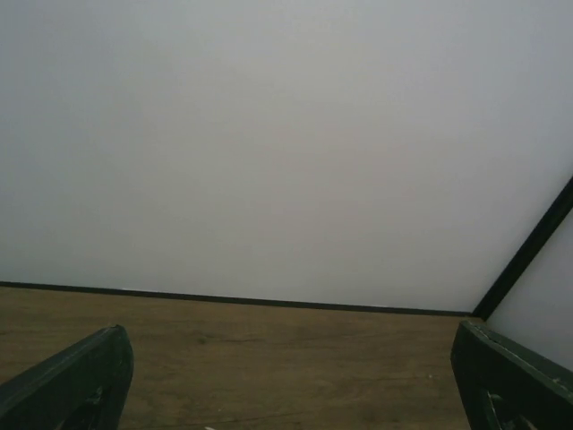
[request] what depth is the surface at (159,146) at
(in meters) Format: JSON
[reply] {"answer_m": 0.519}
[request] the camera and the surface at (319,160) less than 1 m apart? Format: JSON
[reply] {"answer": true}
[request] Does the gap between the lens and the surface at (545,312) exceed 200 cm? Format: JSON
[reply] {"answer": false}
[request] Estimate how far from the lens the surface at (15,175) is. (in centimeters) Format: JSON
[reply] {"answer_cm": 48.6}
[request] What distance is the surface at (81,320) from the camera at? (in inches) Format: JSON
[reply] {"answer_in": 20.6}
